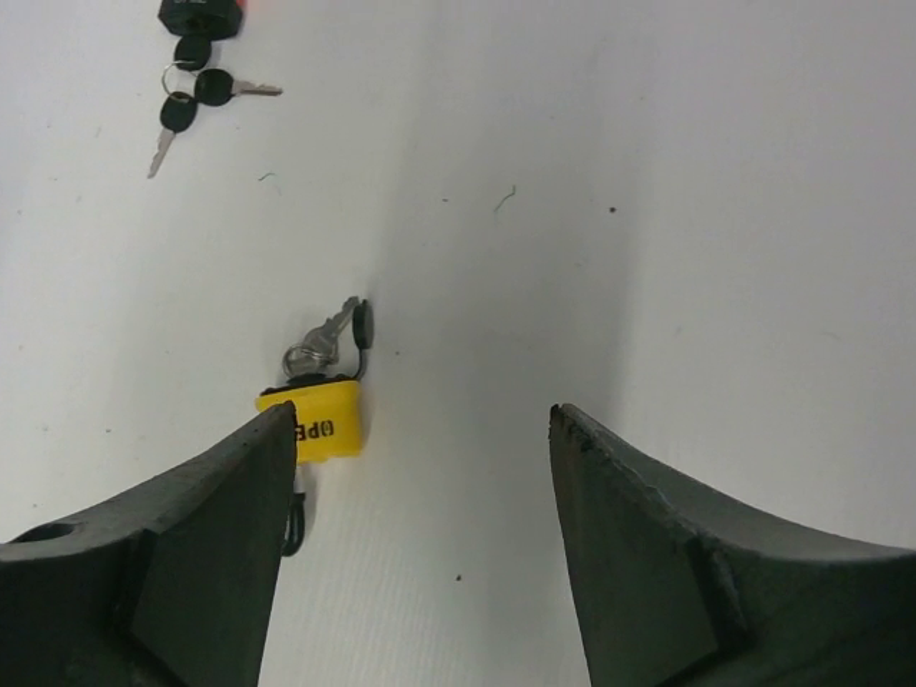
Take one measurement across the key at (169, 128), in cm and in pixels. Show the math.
True span ≈ 5.1 cm
Opposite edges: (149, 171), (187, 94)
Span in the image = sqrt((187 - 149)^2 + (171 - 94)^2) = 86 px
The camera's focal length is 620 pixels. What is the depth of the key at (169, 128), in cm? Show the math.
Distance from the camera = focal length * true span / span in the image = 620 * 5.1 / 86 = 36.8 cm
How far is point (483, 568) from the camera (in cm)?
28.7
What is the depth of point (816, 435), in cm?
26.7
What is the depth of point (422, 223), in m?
0.322
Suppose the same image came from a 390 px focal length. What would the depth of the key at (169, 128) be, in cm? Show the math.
Distance from the camera = focal length * true span / span in the image = 390 * 5.1 / 86 = 23.1 cm
